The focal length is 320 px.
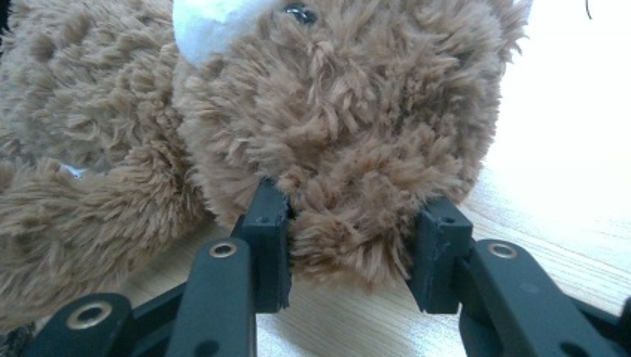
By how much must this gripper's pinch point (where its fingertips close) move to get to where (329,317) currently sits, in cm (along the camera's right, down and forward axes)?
(-0.3, 5.1, 2.2)

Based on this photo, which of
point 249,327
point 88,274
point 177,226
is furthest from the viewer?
point 177,226

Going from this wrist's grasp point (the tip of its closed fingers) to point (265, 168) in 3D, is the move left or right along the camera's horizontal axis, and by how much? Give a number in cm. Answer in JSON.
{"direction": "left", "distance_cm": 2.3}

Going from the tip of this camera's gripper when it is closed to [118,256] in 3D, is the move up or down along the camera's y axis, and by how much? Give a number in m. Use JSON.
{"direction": "down", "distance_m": 0.026}

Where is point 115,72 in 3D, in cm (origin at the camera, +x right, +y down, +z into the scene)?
(-10.4, -5.5, 16.7)

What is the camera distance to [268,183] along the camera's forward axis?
0.305 feet

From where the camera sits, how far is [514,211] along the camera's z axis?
0.518 ft

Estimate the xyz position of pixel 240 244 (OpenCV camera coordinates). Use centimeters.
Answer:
(-1.6, 1.5, 7.1)

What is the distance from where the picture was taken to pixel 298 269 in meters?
0.084

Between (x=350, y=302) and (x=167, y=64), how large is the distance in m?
0.144

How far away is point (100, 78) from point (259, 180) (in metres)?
0.129

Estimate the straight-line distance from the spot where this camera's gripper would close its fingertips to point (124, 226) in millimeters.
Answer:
91

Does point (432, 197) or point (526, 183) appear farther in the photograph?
point (526, 183)

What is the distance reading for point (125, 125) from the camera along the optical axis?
0.529ft

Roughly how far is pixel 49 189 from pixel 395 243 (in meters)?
0.123

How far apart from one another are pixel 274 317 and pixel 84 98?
146mm

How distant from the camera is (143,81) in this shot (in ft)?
0.533

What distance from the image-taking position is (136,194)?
14.0 centimetres

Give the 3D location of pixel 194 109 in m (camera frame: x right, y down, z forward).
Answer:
(-0.036, -0.021, 0.097)

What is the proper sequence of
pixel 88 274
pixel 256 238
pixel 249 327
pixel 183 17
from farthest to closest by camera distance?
pixel 88 274
pixel 183 17
pixel 256 238
pixel 249 327

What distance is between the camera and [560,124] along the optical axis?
0.200 meters

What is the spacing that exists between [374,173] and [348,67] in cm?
2.8

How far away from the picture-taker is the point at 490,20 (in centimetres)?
8.1

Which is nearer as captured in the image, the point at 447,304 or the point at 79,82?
the point at 447,304

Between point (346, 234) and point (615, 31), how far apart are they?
33.8 cm

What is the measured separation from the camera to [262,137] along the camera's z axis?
90 mm

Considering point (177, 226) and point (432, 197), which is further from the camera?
point (177, 226)
